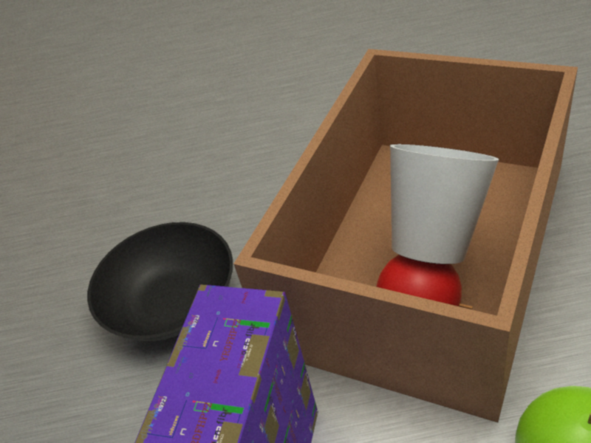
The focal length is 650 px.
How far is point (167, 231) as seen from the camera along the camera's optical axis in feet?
2.13

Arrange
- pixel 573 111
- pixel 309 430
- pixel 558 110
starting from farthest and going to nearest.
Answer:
pixel 573 111 > pixel 558 110 > pixel 309 430

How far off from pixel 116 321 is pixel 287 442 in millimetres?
234

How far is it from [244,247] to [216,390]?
0.485 ft

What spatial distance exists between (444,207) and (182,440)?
251mm

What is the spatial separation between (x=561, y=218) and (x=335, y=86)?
343 mm

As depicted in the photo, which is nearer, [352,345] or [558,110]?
[352,345]

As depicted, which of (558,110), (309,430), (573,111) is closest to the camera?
(309,430)

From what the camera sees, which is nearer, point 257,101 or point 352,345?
point 352,345

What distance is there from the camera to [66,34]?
1068mm

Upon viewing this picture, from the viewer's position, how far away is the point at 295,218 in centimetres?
54.9

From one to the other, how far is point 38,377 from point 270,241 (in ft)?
0.85

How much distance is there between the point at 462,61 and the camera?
61.9cm

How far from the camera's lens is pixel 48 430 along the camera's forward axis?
1.795 ft

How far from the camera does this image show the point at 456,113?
66.2 centimetres

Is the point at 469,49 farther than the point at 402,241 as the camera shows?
Yes

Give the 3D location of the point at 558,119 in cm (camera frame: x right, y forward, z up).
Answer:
(21.9, 53.8, 8.5)

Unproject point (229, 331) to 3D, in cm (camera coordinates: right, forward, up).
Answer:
(-4.0, 39.3, -6.7)

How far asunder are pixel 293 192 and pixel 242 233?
0.507 feet

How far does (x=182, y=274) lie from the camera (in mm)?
642

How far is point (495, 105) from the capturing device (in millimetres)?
636

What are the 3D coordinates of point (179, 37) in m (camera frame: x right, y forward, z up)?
(-0.178, 0.997, 0.284)

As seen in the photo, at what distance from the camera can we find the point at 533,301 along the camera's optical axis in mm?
559
